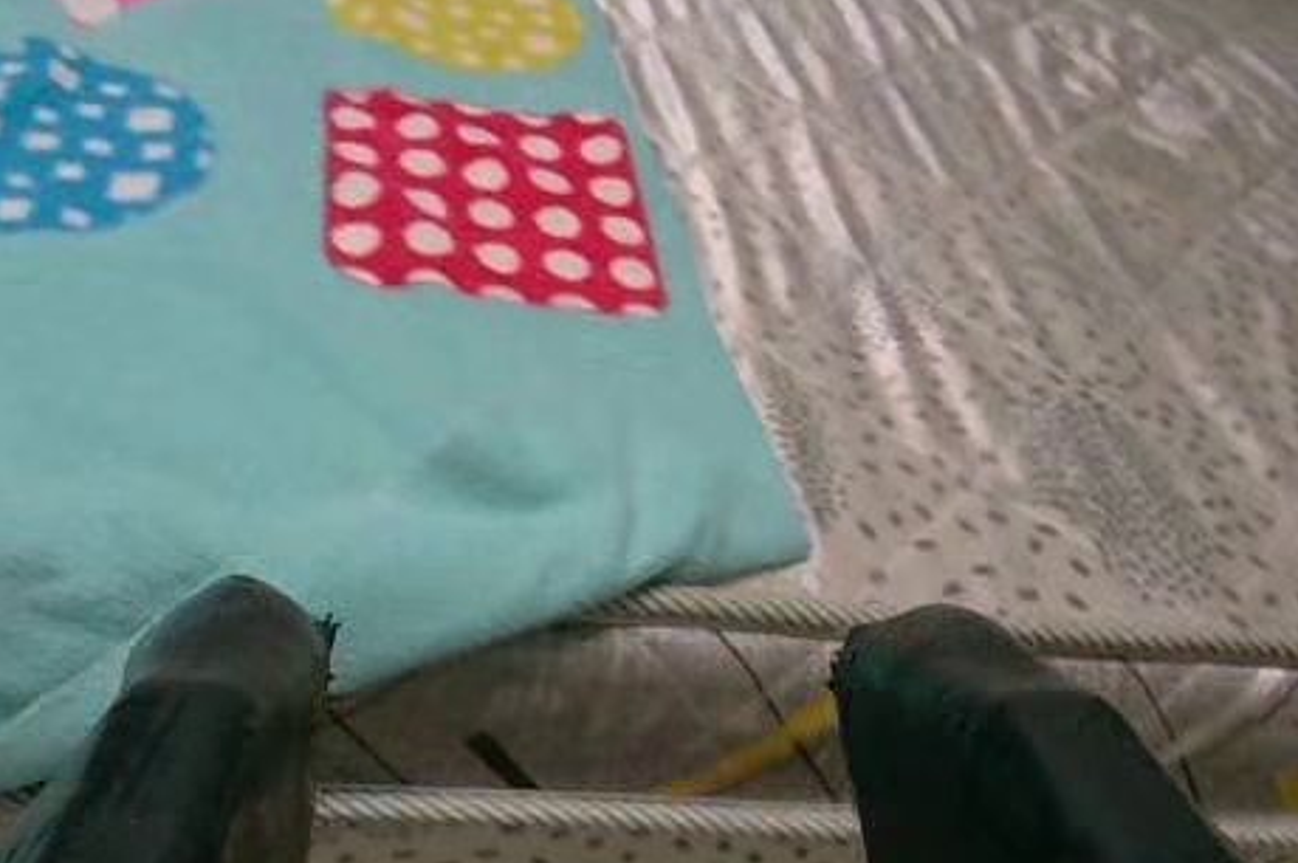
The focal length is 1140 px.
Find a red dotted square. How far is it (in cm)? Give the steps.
Location: (486, 204)
Edges: (324, 182), (647, 219)
Apparent span = √((647 − 324)² + (219 − 182)²) = 325 px
True span ≈ 13.6 cm
Depth = focal length × true span / apparent span = 1140 × 13.6 / 325 = 47.7 cm
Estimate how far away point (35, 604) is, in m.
0.298
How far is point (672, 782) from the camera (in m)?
0.367
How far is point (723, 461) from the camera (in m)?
0.384
